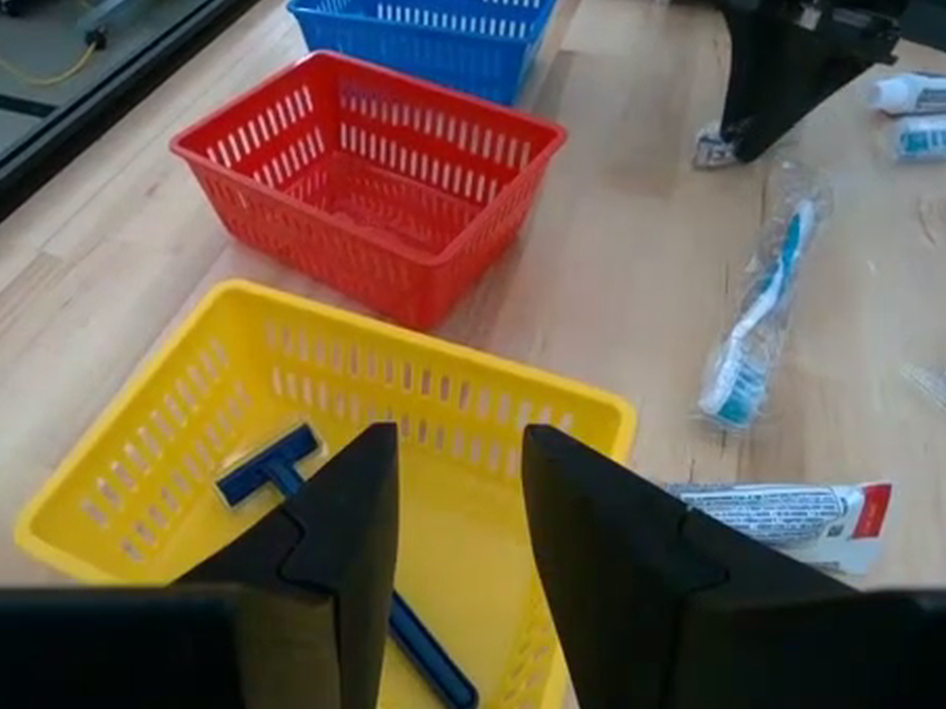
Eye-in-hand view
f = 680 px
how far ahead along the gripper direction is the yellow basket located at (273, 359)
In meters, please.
0.148 m
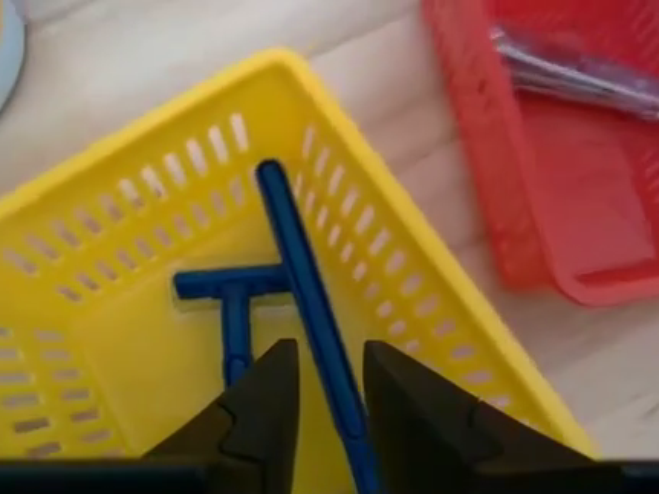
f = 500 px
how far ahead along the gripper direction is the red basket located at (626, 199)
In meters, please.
0.076 m
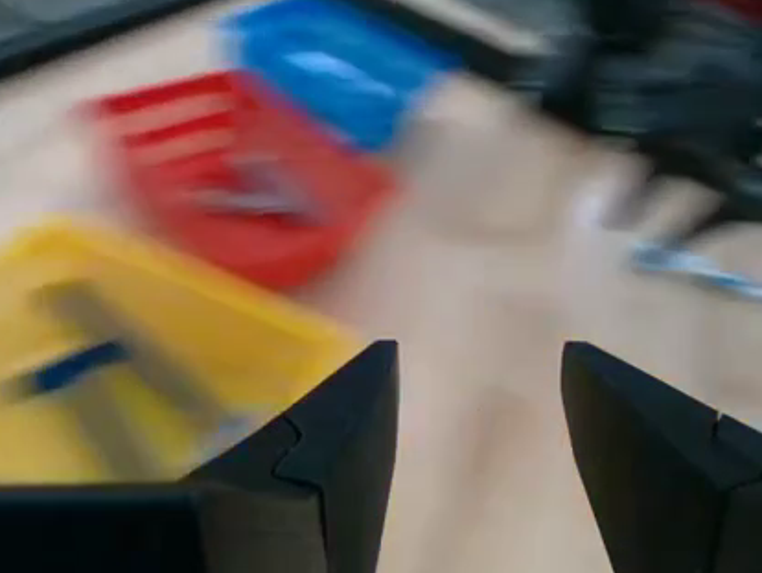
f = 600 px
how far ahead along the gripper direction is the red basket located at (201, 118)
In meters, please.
0.312 m
